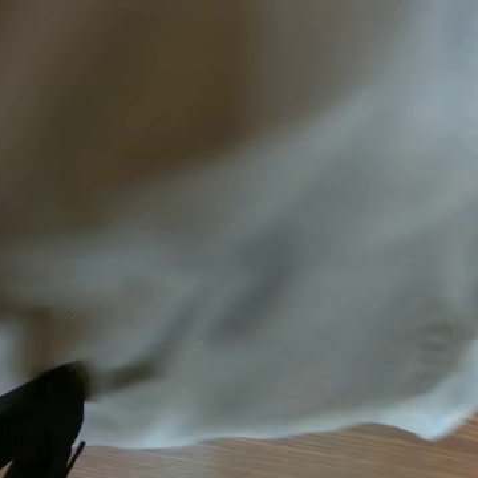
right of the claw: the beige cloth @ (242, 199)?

no

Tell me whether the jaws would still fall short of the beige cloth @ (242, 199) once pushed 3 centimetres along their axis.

yes

